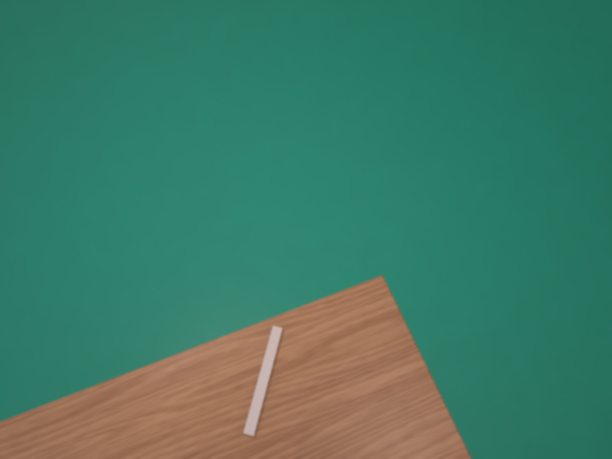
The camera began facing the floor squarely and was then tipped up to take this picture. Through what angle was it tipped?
About 25 degrees.
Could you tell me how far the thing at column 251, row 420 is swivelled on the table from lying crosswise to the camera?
About 76 degrees.
